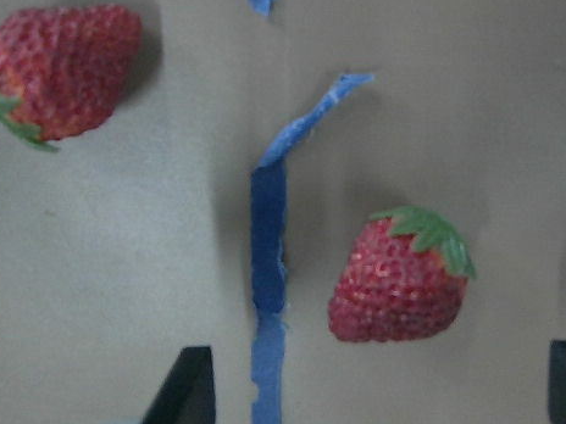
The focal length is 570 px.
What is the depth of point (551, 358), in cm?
14.4
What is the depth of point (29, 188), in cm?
15.5
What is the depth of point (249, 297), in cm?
16.3
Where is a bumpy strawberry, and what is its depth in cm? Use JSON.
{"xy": [399, 291], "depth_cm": 13.3}
